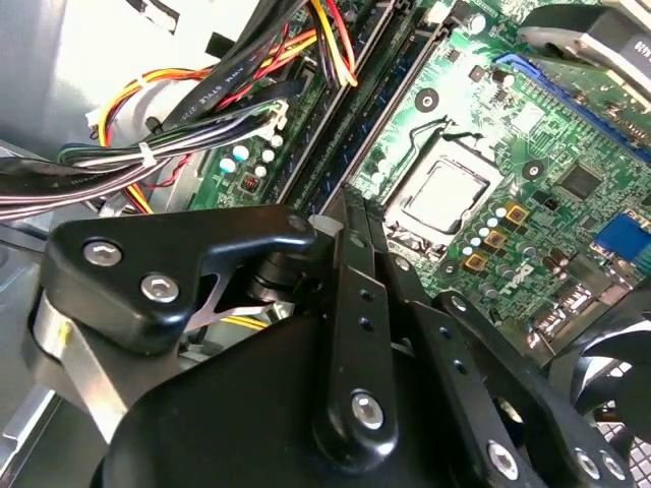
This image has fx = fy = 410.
Does the processor socket surpass 0.1 meters in width? no
Camera-to-processor socket range? Measure in m. 0.216 meters
